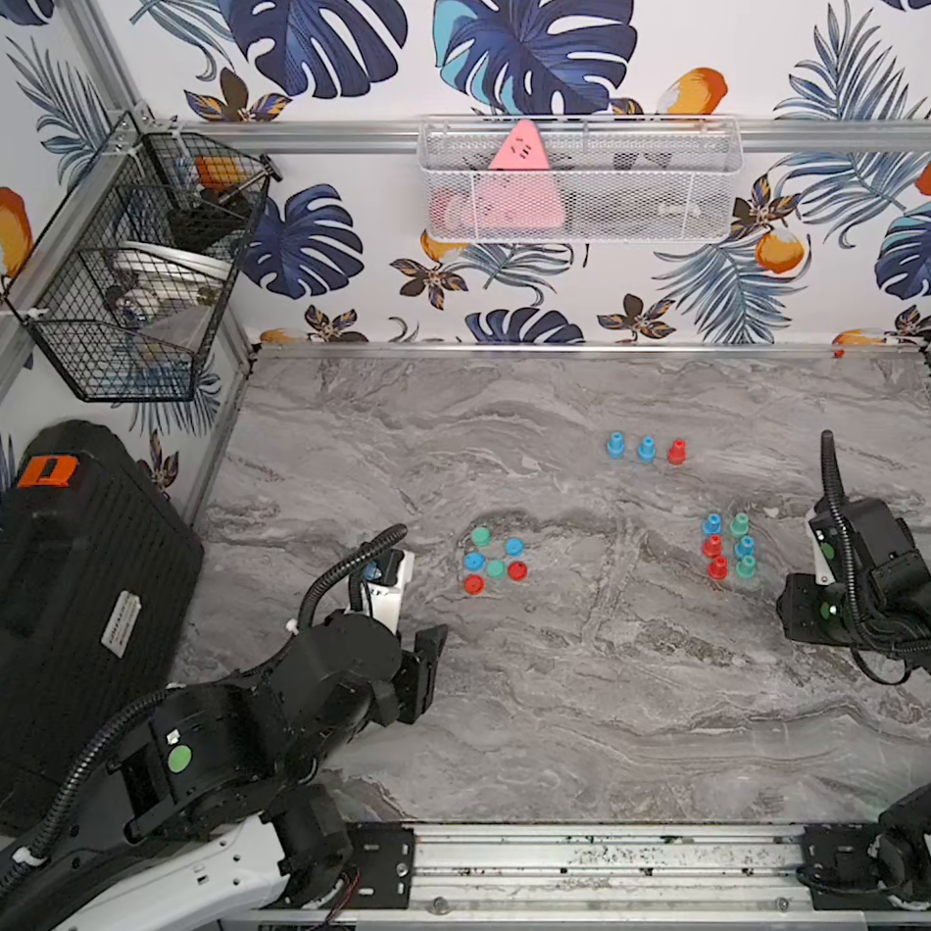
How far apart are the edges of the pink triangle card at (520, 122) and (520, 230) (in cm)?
13.2
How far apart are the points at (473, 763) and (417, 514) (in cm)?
34.7
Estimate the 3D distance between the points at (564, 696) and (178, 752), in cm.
50.5
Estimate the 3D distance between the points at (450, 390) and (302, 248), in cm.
31.5
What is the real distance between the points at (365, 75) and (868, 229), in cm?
74.1
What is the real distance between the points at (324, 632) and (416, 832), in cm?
42.1
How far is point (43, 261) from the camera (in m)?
0.772
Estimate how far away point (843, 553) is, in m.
0.621
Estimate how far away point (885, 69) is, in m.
0.902
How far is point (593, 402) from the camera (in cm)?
116.9
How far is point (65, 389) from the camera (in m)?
0.783
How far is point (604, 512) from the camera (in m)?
1.045
